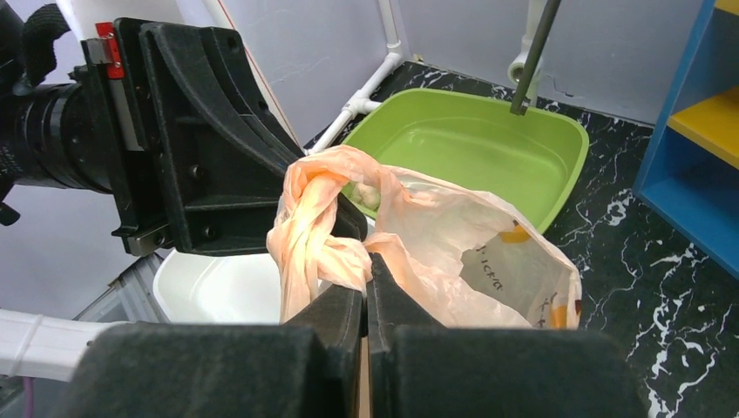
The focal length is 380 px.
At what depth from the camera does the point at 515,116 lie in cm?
59.5

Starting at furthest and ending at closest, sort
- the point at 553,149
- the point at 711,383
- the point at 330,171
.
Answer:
the point at 553,149, the point at 711,383, the point at 330,171

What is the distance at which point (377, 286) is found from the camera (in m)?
0.106

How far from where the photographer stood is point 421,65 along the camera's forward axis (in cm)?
87.3

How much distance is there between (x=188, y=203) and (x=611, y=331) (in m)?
0.467

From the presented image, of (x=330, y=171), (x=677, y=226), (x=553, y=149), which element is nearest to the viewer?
(x=330, y=171)

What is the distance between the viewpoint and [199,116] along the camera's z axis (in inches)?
6.36

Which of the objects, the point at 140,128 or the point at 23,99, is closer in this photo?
the point at 140,128

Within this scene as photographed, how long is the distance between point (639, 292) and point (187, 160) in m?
0.505

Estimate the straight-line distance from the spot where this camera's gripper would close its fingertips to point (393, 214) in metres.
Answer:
0.036

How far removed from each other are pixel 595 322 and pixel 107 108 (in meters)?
0.501

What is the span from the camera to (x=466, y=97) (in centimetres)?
63.2

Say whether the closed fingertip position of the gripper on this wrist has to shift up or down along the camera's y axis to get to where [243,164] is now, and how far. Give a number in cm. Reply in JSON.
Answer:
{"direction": "up", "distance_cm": 3.9}

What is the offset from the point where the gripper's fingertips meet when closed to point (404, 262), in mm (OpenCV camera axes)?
(23, 4, 14)

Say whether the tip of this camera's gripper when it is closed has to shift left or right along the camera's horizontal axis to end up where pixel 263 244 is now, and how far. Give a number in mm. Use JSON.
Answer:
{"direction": "left", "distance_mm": 43}

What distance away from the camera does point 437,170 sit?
65.4cm

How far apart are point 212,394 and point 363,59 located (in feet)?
3.002

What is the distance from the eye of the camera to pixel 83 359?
0.033m

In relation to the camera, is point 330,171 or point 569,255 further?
point 569,255

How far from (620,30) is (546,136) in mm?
181

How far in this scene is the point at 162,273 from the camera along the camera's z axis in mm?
583

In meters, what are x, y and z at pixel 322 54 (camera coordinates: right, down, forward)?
(-0.100, -0.331, 0.786)

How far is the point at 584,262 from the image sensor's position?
489 mm

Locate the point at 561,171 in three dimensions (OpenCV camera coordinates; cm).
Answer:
(28.7, -6.1, 56.4)

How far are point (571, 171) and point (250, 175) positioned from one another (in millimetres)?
497

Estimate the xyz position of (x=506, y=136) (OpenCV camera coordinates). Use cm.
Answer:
(22.7, -12.8, 62.8)

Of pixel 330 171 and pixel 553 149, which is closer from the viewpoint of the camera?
pixel 330 171
